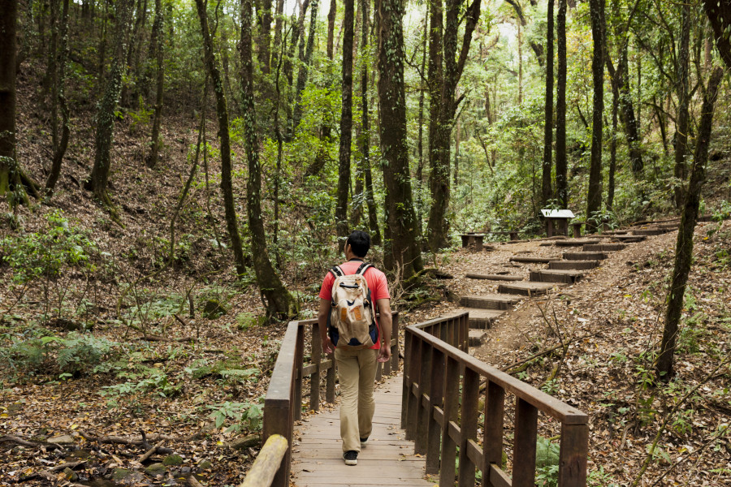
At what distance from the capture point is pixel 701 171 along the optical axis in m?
6.26

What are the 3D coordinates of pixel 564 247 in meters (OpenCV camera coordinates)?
(5.74, 0.13, 15.09)

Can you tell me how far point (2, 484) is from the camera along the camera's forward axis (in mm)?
4855

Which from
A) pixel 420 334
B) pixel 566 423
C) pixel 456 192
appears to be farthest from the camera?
pixel 456 192

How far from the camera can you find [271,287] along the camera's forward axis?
474 inches

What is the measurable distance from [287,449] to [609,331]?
695 cm

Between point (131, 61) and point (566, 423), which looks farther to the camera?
point (131, 61)

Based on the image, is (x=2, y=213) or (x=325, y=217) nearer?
(x=2, y=213)

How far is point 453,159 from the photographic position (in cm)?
3856

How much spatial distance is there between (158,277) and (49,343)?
6595 mm

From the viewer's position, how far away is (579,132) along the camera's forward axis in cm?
2591

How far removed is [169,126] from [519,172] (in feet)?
56.5

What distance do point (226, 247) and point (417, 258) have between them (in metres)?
7.58

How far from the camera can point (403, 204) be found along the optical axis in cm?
1138

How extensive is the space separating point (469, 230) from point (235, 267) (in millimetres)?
12308

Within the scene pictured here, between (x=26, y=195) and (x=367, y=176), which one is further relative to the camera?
(x=367, y=176)

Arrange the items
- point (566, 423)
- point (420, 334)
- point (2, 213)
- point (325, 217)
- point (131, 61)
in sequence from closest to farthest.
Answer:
point (566, 423), point (420, 334), point (2, 213), point (325, 217), point (131, 61)

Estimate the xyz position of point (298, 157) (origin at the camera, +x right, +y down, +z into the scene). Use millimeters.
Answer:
(-2255, -2884, 17656)

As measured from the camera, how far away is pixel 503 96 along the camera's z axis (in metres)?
39.9

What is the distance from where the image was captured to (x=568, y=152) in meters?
27.7

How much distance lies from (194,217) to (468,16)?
11592 mm

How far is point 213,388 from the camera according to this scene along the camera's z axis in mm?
8266

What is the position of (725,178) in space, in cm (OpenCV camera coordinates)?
(956, -171, 1393)
